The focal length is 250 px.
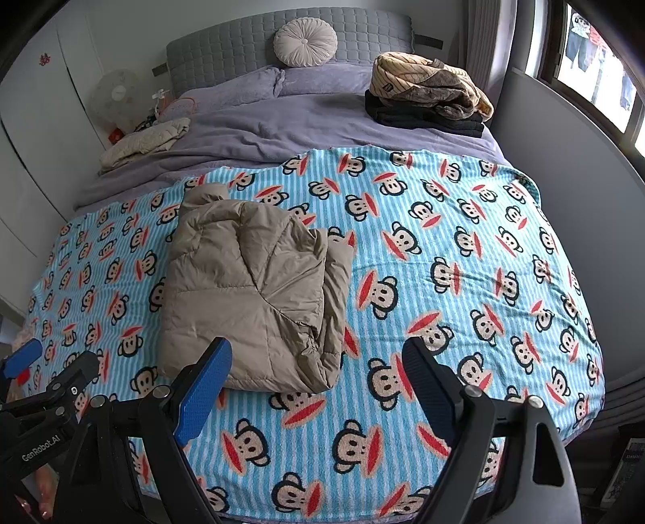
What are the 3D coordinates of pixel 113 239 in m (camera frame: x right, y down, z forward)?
(-0.613, -0.109, 0.559)

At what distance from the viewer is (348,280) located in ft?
1.256

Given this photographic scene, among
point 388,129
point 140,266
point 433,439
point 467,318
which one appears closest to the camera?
point 433,439

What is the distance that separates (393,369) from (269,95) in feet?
4.346

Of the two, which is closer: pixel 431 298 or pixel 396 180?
pixel 431 298

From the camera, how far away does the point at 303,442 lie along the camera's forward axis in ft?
0.955

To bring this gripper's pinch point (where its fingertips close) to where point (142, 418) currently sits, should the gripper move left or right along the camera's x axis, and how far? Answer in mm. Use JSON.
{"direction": "left", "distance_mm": 62}

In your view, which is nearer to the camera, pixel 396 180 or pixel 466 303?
pixel 466 303

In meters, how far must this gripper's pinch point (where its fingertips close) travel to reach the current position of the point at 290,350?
0.204

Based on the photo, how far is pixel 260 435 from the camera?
0.302 meters

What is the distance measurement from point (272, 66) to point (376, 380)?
1.705 metres

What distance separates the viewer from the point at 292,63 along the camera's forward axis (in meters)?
1.057

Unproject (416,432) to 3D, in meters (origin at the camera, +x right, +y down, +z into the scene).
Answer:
(0.141, 0.221, 0.278)

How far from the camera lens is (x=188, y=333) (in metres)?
0.301

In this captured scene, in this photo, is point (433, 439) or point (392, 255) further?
point (392, 255)

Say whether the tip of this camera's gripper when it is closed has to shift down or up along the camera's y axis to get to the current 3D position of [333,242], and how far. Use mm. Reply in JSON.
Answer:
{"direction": "up", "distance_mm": 92}

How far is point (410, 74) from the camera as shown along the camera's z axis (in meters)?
0.561

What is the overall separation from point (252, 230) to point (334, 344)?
202 mm

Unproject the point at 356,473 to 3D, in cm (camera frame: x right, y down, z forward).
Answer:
(5.4, 26.3, 25.1)

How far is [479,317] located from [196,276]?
48.7cm

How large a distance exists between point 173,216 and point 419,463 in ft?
2.417

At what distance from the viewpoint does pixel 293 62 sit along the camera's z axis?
3.439 ft

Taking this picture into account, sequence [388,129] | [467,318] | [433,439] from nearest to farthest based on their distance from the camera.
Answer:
1. [433,439]
2. [467,318]
3. [388,129]

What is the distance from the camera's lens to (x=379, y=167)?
572 millimetres

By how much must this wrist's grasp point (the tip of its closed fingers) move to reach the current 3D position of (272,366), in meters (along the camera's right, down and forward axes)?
(-0.056, 0.078, 0.166)

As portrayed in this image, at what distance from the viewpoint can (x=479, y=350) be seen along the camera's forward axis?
0.347 metres

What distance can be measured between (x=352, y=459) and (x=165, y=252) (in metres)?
0.561
